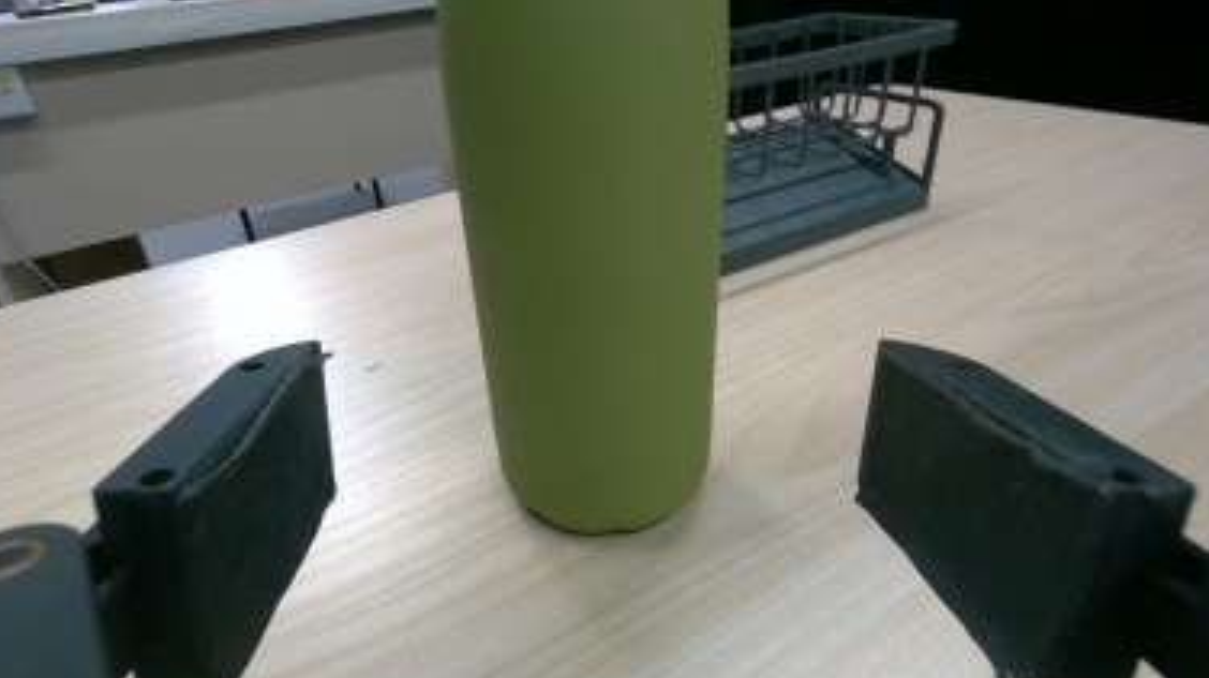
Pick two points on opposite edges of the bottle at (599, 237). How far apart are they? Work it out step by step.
True size ≈ 6.6 cm
Opposite edges: (467, 237), (718, 237)
Size in pixels = 718 - 467 = 251 px
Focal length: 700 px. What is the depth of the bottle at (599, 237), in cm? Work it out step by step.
Depth = focal length * true size / size in pixels = 700 * 6.6 / 251 = 18.4 cm
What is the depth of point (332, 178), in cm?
158.8
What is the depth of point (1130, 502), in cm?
6.1
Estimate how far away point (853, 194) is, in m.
0.413
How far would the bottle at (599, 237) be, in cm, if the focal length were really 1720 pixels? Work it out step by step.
Depth = focal length * true size / size in pixels = 1720 * 6.6 / 251 = 45.2 cm
